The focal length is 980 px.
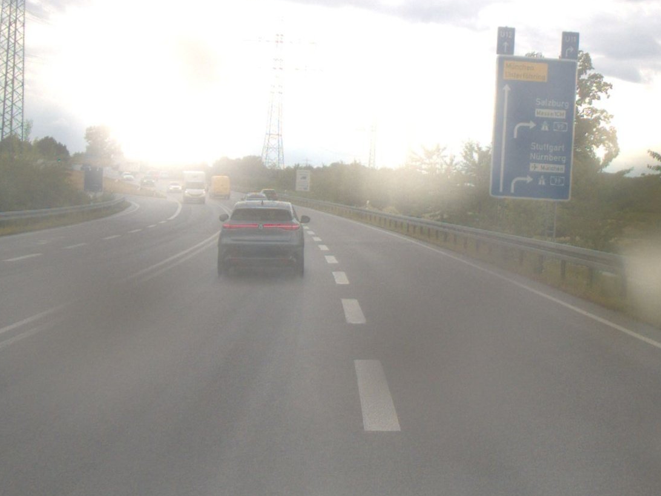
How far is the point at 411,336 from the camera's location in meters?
11.2

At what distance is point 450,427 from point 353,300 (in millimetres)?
8918

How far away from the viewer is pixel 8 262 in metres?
23.5

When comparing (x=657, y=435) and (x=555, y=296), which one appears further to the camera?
(x=555, y=296)

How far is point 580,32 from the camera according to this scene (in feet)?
108

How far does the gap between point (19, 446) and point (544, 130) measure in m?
28.6

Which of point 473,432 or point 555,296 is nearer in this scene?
point 473,432

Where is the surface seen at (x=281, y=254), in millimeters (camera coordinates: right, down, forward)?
(-938, 117, 18759)

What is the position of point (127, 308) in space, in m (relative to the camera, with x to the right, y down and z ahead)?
(-2.90, 0.82, 14.12)

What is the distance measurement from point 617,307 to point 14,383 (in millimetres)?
9551

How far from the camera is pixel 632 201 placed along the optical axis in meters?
32.5

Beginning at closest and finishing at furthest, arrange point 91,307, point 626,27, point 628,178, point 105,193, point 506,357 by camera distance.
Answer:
point 506,357
point 91,307
point 626,27
point 628,178
point 105,193

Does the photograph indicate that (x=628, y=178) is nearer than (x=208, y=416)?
No

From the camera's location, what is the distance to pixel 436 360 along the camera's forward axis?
9.54 m

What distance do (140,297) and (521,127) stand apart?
2014 cm

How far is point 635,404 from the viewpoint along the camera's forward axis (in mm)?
7581

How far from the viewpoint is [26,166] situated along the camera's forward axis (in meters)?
61.3

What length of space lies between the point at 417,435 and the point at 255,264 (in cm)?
1232

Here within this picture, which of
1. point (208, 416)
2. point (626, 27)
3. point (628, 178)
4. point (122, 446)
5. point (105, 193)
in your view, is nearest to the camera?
point (122, 446)

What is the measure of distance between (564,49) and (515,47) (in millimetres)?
1709

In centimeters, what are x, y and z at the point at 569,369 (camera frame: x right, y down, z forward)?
(225, 109, 919)

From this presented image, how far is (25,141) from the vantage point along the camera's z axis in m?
60.8

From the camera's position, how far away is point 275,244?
61.3 feet
